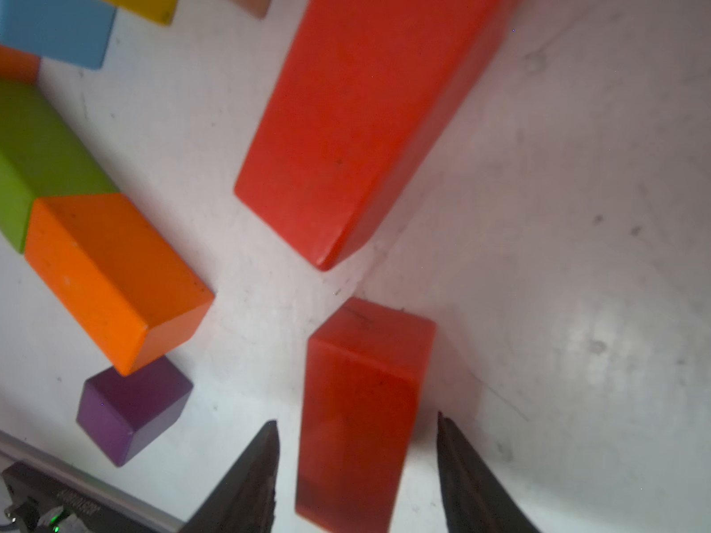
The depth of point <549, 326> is 8.4 centimeters.
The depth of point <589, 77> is 6.8 centimeters.
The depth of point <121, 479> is 20.5 centimeters.
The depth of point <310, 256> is 7.3 centimeters.
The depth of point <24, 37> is 9.9 centimeters.
